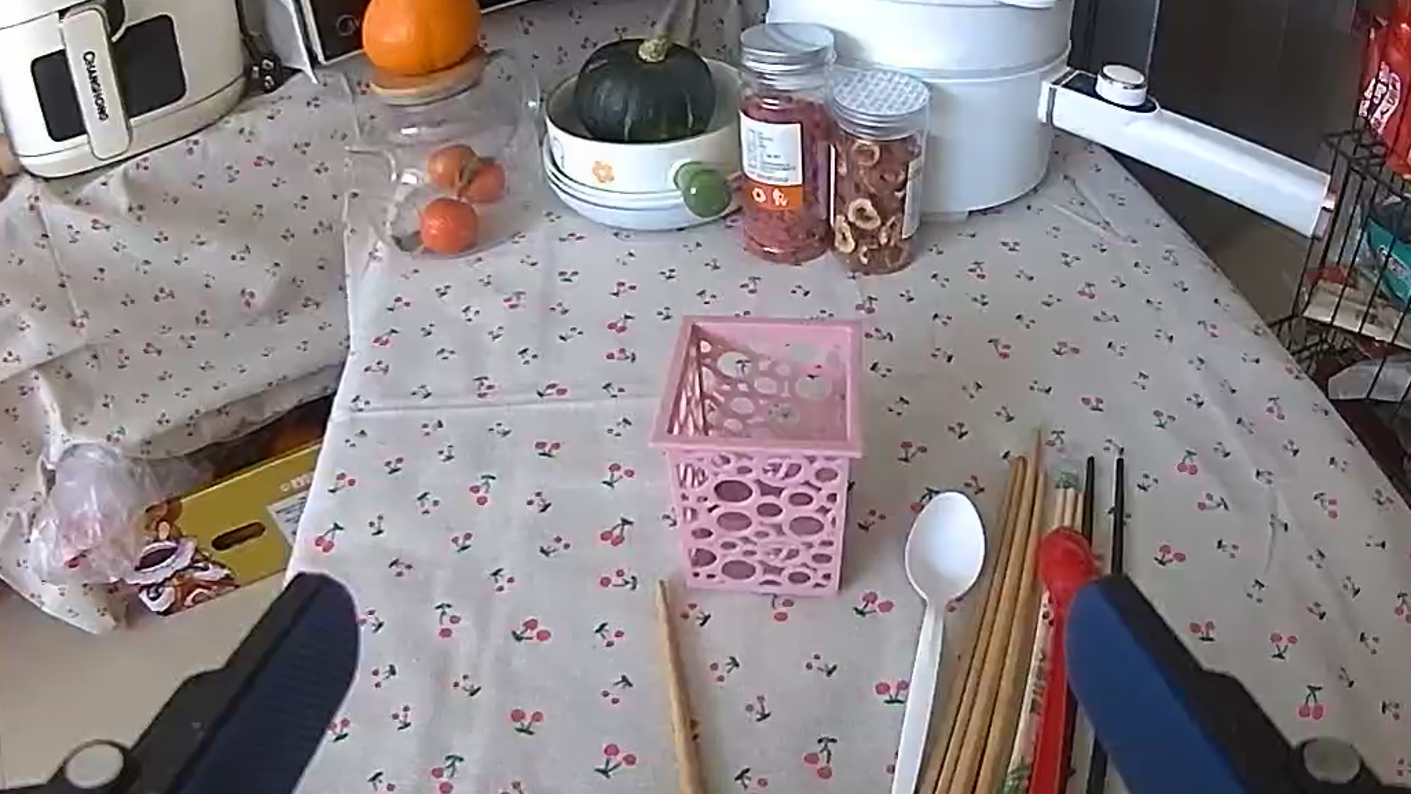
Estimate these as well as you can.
Measure the width of the pink basket from the image. 6.9 cm
I'd like the real length of the pink basket, please. 11.6 cm
how far is the pink basket near x=726, y=443 from the chopstick near x=680, y=698 in real life 11.0 cm
